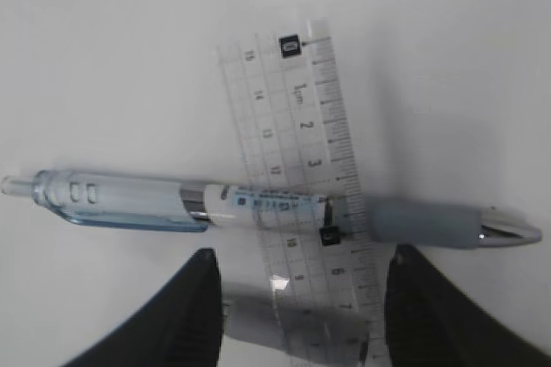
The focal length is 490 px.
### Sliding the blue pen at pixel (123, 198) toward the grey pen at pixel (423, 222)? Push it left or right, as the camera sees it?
right

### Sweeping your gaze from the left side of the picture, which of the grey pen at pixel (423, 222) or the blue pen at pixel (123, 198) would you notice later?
the grey pen

